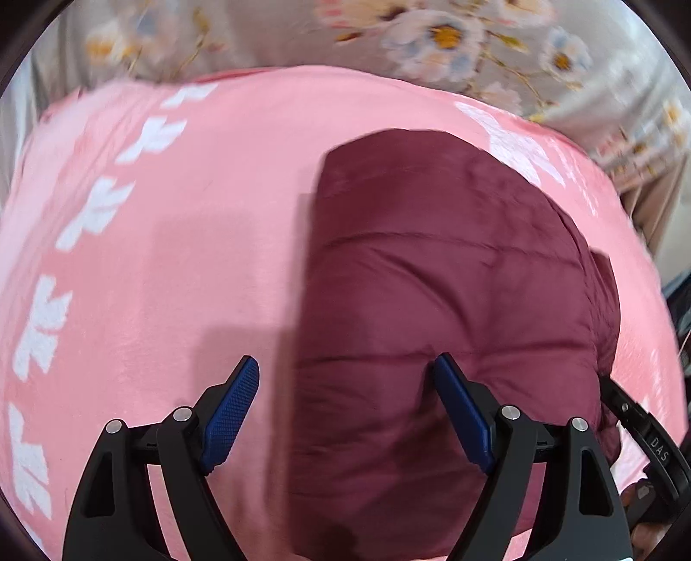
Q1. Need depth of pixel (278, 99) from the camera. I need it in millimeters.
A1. 333 millimeters

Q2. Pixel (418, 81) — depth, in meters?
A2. 0.445 meters

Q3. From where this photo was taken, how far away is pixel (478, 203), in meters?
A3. 0.149 meters

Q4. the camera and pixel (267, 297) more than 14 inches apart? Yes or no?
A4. no

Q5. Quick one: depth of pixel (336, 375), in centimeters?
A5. 11.1 centimeters

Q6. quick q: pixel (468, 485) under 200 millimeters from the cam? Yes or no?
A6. yes

